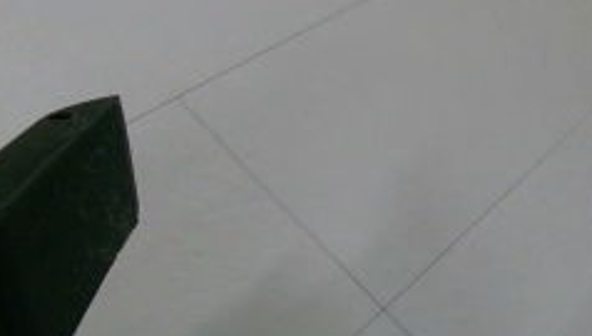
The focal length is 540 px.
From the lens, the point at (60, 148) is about 78 millimetres away.
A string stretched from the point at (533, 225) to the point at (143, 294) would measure 107 millimetres.
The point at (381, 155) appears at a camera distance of 160 millimetres.
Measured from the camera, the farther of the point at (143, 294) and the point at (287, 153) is the point at (287, 153).
